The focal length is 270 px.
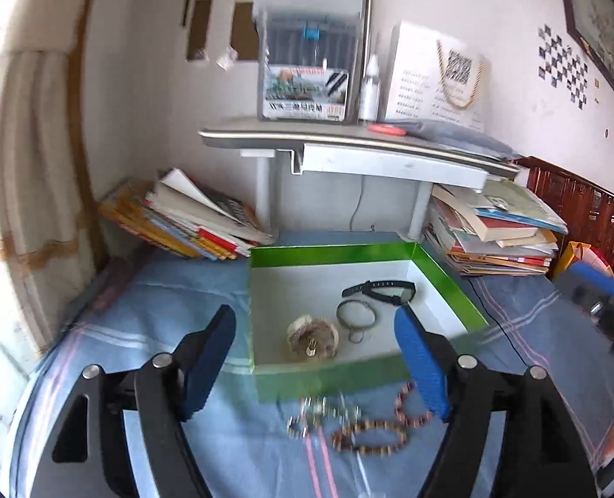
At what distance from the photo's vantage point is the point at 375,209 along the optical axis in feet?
2.040

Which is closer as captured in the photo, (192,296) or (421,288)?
(192,296)

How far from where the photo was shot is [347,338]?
337 mm

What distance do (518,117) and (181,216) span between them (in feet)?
2.874

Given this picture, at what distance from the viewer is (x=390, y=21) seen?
15.30 inches

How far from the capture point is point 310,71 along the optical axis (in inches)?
12.68

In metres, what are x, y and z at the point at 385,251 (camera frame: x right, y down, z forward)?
(0.128, 0.005, 0.422)

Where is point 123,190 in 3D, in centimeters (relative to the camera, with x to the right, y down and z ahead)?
(-35.2, -10.7, 41.4)

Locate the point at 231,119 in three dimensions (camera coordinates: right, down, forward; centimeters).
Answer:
(-13.1, -21.9, 40.4)

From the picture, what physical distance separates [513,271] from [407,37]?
20.38 inches

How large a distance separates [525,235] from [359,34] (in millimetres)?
472

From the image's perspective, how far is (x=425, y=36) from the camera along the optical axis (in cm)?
31.7

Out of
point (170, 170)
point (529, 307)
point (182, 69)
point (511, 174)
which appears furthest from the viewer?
point (170, 170)

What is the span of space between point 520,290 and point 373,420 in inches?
16.57

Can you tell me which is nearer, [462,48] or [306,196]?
[462,48]

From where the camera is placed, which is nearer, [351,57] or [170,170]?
[351,57]

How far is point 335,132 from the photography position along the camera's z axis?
11.23 inches

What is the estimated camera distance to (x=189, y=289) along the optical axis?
39.0 cm

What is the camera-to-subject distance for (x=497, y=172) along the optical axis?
0.305 metres

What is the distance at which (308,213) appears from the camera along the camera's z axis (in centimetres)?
60.8

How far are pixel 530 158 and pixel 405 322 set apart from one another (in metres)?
0.862

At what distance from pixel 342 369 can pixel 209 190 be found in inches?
17.67

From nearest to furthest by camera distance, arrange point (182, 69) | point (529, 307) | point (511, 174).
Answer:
point (511, 174) → point (529, 307) → point (182, 69)
